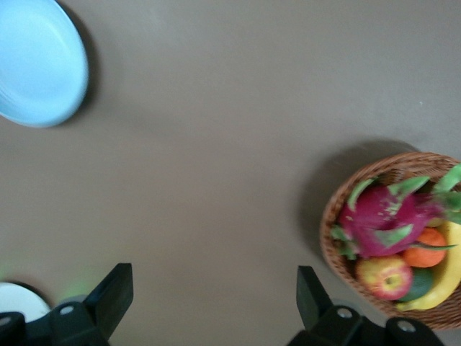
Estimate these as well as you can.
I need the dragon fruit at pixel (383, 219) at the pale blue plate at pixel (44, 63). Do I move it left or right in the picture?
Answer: left
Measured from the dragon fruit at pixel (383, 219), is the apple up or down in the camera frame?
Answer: down
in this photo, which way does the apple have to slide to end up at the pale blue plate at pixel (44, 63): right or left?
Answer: left
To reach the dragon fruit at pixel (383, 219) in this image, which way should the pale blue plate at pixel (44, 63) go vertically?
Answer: down
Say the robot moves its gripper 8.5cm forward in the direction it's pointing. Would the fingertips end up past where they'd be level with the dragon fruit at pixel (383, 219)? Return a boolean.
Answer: false
